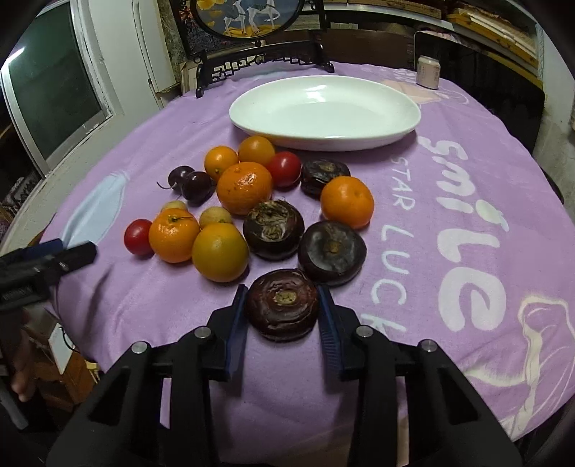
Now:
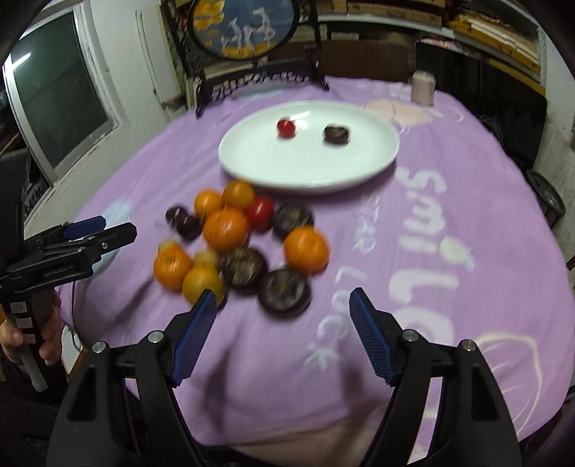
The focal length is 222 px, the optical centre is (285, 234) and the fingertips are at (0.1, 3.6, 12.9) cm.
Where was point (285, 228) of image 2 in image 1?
[320, 178]
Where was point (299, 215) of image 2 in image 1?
[334, 167]
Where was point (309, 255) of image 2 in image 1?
[356, 205]
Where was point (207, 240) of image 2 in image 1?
[223, 197]
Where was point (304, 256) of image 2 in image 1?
[350, 207]
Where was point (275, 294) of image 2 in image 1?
[326, 252]
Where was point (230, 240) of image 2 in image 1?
[253, 193]
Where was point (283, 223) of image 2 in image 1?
[316, 174]
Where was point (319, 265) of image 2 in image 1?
[366, 219]
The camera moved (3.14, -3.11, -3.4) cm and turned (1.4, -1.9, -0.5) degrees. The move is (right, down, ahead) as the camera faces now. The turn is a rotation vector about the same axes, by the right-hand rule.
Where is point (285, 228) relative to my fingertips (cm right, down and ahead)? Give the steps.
Same point in image 1: (320, 178)
Lens distortion: small
With the camera's turn undone = (320, 178) rotated by (-1.4, 1.9, 0.5) degrees = (328, 184)
Disparity in y = 184 - 228 = -44 px
Pixels from centre = 184 - 234 = -50 px
Depth = (focal length · move down - pixels from centre · move ahead) / disparity = (222 · (-3.11) - (-50) · (-3.4)) / (-44) = (-690.42 - 170) / (-44) = -860.42 / (-44) = 19.6 cm
Right of the camera = (x - centre x) · depth / focal length = (285 - 285) · 19.6 / 222 = 0.0 cm
Down from the camera = (y - centre y) · depth / focal length = (228 - 234) · 19.6 / 222 = -0.5 cm
From the fingertips = (right, down, depth) - fingertips = (0.0, -0.5, 19.6) - (0.1, 3.6, 12.9) = (-0.1, -4.1, 6.7) cm
Between the fingers? no
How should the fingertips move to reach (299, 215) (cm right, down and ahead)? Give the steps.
Same point in image 1: (334, 167)
Lens distortion: small
With the camera's turn undone = (334, 167) rotated by (-1.4, 1.9, 0.5) degrees = (342, 173)
Disparity in x = 342 - 299 = 43 px
Pixels from centre = 342 - 285 = 57 px
Depth = (focal length · move right - pixels from centre · move ahead) / disparity = (222 · 3.14 - 57 · (-3.4)) / 43 = (697.08 - (-193.8)) / 43 = 890.88 / 43 = 20.7 cm
Right of the camera = (x - centre x) · depth / focal length = (299 - 285) · 20.7 / 222 = 1.3 cm
Down from the camera = (y - centre y) · depth / focal length = (215 - 234) · 20.7 / 222 = -1.8 cm
From the fingertips = (right, down, depth) - fingertips = (1.3, -1.8, 20.7) - (0.1, 3.6, 12.9) = (1.2, -5.4, 7.8) cm
Between the fingers? no
